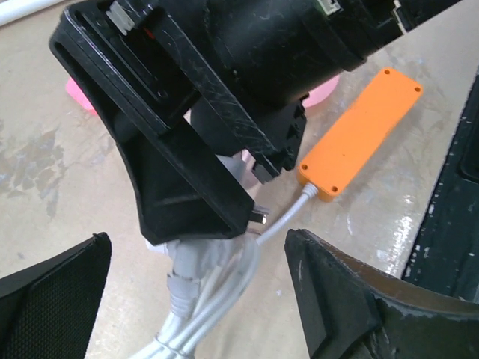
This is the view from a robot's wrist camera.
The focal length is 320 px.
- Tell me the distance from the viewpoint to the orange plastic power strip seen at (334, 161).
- About 32.6 centimeters
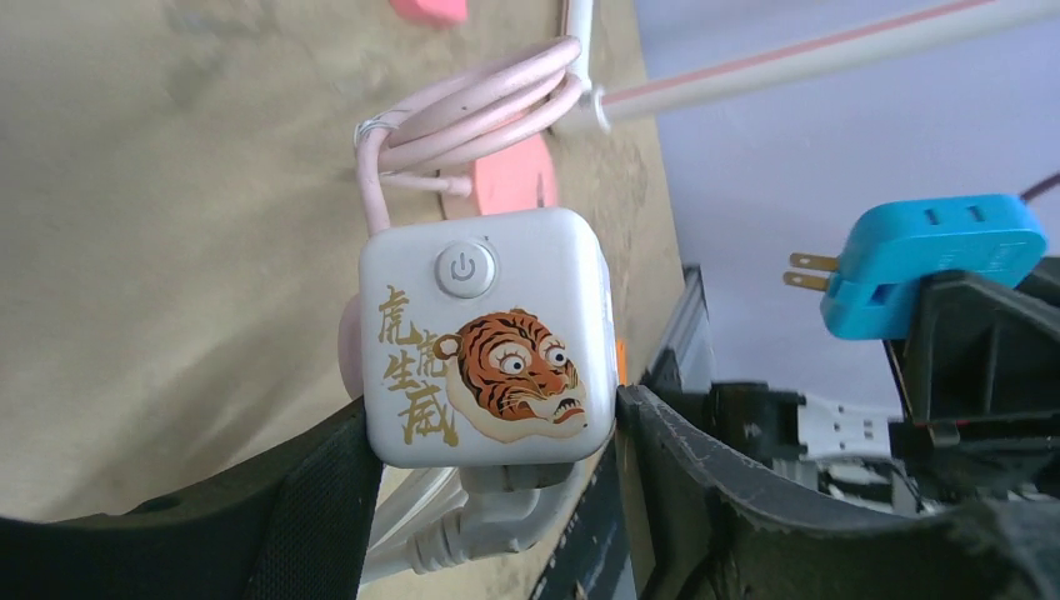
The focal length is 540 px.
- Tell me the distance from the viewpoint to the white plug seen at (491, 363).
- About 11.3 centimeters
